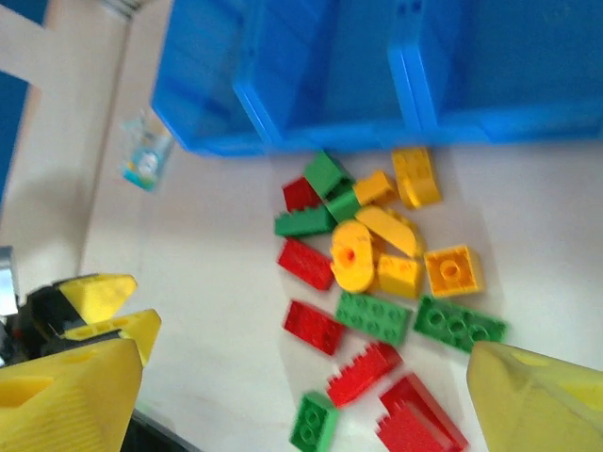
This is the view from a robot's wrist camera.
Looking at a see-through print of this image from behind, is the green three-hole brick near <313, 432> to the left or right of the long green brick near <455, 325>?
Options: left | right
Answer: right
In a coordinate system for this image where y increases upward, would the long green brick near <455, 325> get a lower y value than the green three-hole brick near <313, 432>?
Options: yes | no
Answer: no
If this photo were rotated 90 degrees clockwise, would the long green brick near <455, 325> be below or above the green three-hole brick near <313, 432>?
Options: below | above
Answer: below
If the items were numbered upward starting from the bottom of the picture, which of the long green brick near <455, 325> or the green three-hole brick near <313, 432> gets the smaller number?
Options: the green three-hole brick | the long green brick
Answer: the green three-hole brick
